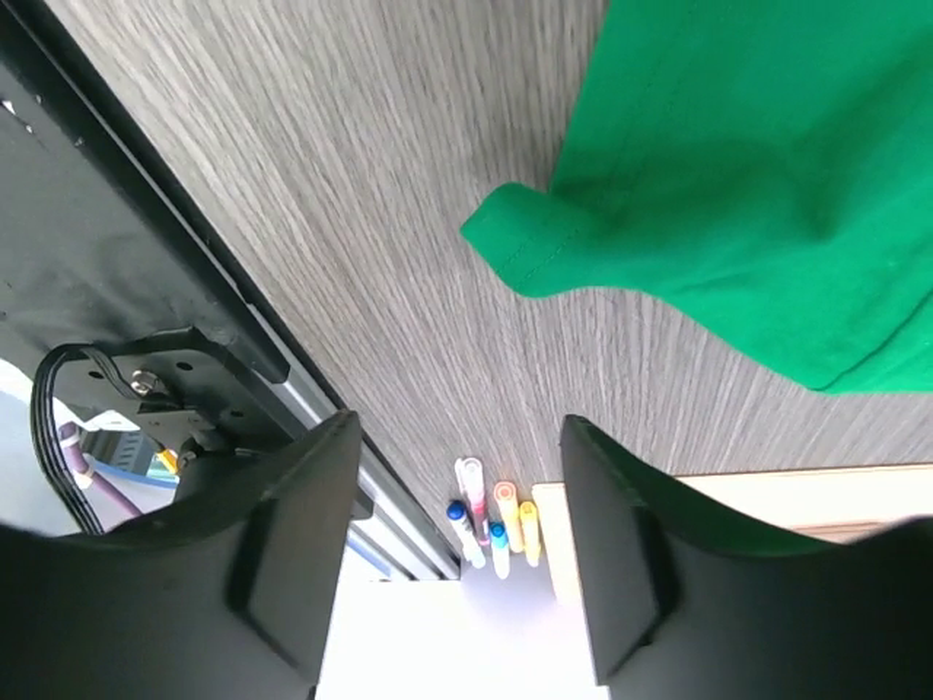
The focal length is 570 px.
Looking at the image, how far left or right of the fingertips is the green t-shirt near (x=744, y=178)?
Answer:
Right 73 mm
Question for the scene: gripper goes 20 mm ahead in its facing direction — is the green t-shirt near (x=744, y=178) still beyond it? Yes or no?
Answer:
Yes
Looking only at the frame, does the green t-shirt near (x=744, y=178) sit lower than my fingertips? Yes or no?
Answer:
No
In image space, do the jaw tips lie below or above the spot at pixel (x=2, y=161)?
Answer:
Below
